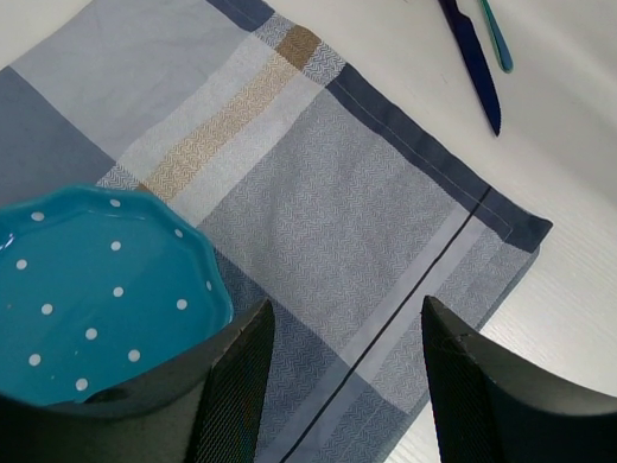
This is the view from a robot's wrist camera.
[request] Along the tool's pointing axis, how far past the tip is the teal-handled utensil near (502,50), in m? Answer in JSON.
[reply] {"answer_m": 0.311}
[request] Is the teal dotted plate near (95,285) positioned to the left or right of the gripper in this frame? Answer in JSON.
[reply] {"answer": "left"}
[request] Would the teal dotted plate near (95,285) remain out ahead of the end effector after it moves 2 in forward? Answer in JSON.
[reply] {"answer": true}
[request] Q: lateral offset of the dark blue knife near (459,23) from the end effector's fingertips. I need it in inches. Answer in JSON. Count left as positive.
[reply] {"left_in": -3.9}
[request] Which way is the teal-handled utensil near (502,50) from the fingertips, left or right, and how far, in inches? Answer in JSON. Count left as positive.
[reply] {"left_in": -5.3}
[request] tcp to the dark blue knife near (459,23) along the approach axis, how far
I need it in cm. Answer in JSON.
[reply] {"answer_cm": 33.2}
